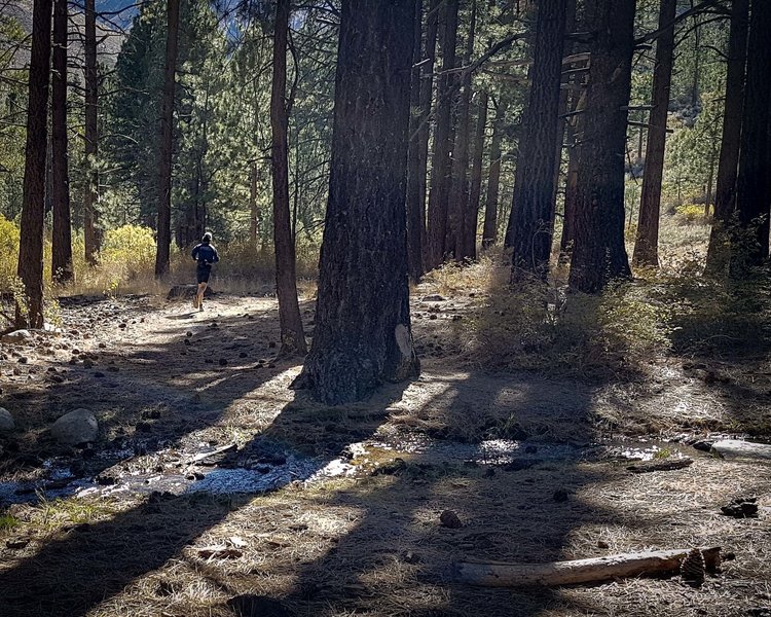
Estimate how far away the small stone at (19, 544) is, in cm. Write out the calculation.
Opposite edges: (5, 545), (30, 541)
True span ≈ 13.9 cm
Span in the image = √((30 − 5)² + (545 − 541)²) = 25 px
Focal length ≈ 710 px
Distance = focal length × true span ÷ span in the image = 710 × 13.9 ÷ 25 = 394.8 cm
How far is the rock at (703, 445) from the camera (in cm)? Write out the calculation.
Opposite edges: (691, 444), (713, 446)
True span ≈ 19.4 cm
Span in the image = √((713 − 691)² + (446 − 444)²) = 22 px
Distance = focal length × true span ÷ span in the image = 710 × 19.4 ÷ 22 = 626.1 cm
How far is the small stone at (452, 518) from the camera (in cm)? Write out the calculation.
Opposite edges: (439, 519), (461, 520)
True span ≈ 13.5 cm
Span in the image = √((461 − 439)² + (520 − 519)²) = 22 px
Distance = focal length × true span ÷ span in the image = 710 × 13.5 ÷ 22 = 435.7 cm
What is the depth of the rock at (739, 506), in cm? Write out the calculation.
Opposite edges: (720, 509), (758, 507)
True span ≈ 21.8 cm
Span in the image = √((758 − 720)² + (509 − 507)²) = 38 px
Distance = focal length × true span ÷ span in the image = 710 × 21.8 ÷ 38 = 407.3 cm
